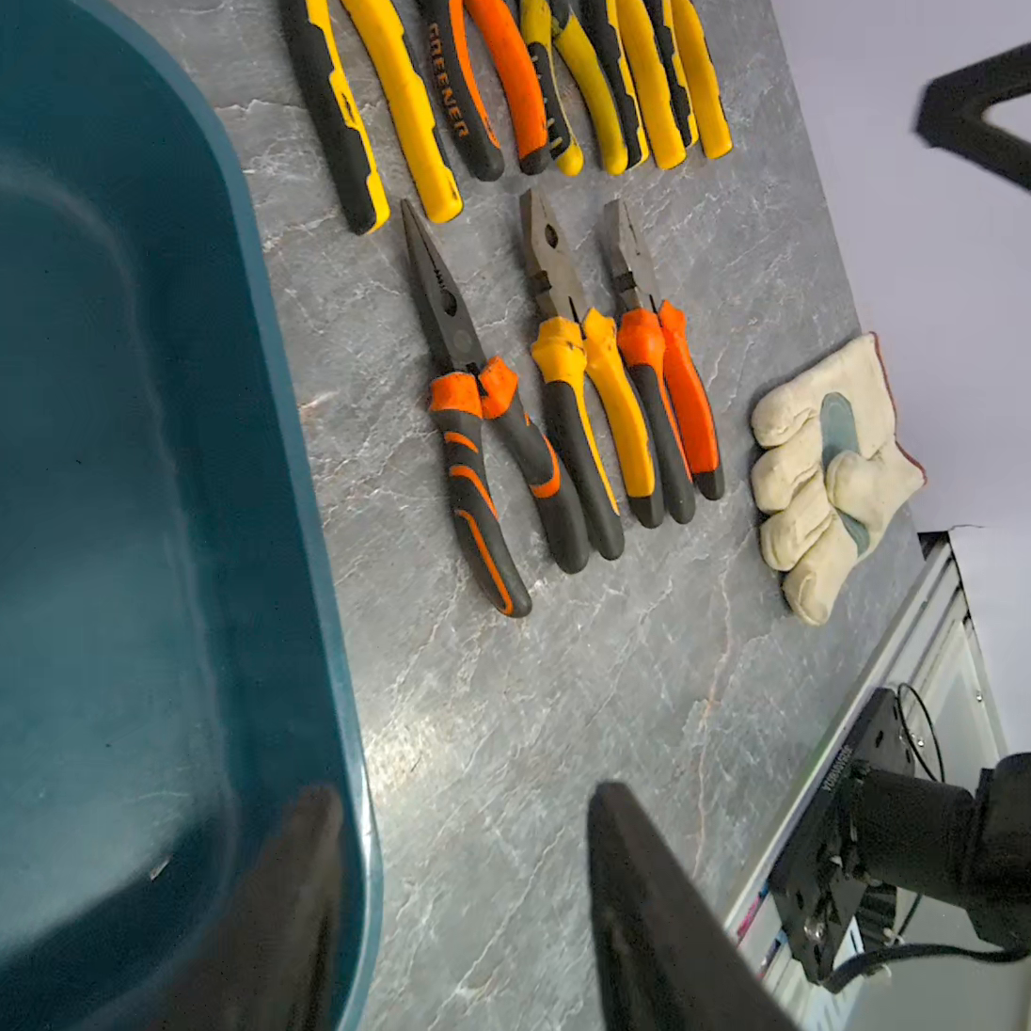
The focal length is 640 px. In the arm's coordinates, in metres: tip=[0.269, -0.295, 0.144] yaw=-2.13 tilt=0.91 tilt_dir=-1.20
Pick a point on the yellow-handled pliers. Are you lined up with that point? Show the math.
Yellow-handled pliers: pixel (578, 341)
Where the gripper would land if lowered straight down: (453, 820)
Offset right in the image ≈ 0.150 m
Offset up in the image ≈ 0.142 m
Image right, in the arm's axes = (cos(yaw), sin(yaw)) = (cos(-2.13), sin(-2.13)) = (-0.531, -0.848)
Image up, in the arm's axes = (-sin(yaw), cos(yaw)) = (0.848, -0.531)
Move = offset right × image right + offset up × image up = 0.150 × (-0.531, -0.848) + 0.142 × (0.848, -0.531) = (0.041, -0.203) m
Target = tip + move = (0.269, -0.295) + (0.041, -0.203) = (0.310, -0.498) m
Length of the move = √(0.041² + (-0.203)²) = 0.207 m
Lined up (within 0.02 m)? 0.207 ≥ 0.02, so no
